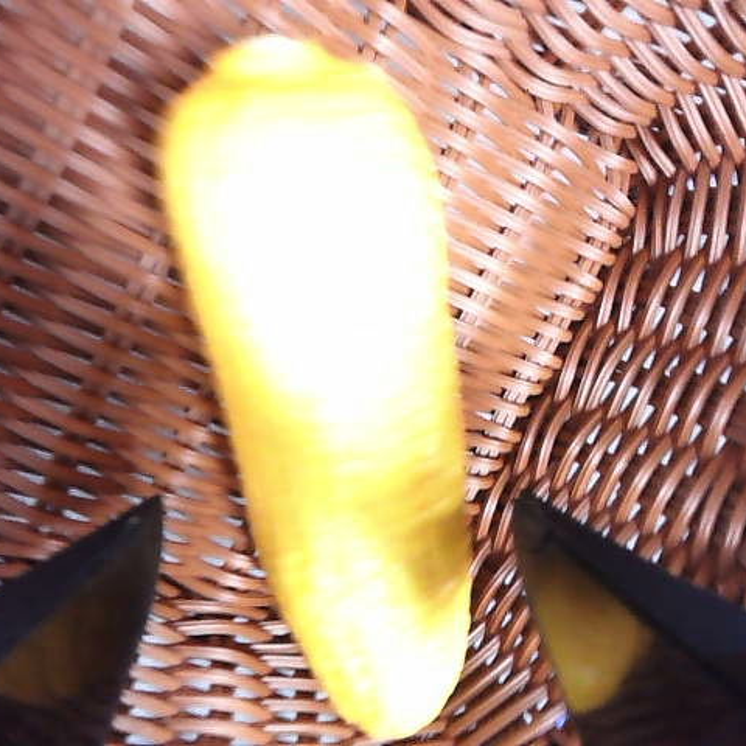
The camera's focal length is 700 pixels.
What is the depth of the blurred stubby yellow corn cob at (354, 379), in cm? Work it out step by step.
Actual size ≈ 4.9 cm
Edge pixels: (225, 416), (454, 352)
Size in the image = √((454 - 225)² + (416 - 352)²) = 238 px
Depth = focal length × actual size / size in the image = 700 × 4.9 / 238 = 14.4 cm
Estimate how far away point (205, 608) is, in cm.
18.8
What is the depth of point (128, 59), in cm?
14.3
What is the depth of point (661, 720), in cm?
8.6
